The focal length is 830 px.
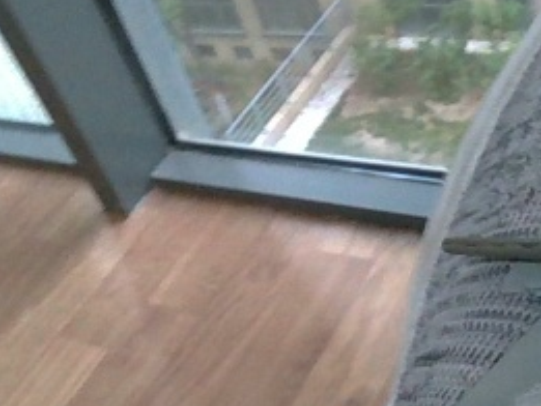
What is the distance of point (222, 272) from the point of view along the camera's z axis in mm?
1265

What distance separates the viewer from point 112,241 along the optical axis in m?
1.42

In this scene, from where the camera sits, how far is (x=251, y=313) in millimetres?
1170

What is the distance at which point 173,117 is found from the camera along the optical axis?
1.39m

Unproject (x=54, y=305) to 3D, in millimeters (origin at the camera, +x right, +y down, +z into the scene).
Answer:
(-342, 165, 1322)

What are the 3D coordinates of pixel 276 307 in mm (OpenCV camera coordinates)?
(9, 149, 1166)

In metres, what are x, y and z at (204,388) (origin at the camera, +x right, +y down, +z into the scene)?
(-0.087, 0.246, 1.081)

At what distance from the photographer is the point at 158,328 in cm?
120.4

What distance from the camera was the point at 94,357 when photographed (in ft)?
3.92

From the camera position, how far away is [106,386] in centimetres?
114.0

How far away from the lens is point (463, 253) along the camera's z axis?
0.11 meters

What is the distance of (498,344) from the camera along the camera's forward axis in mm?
90
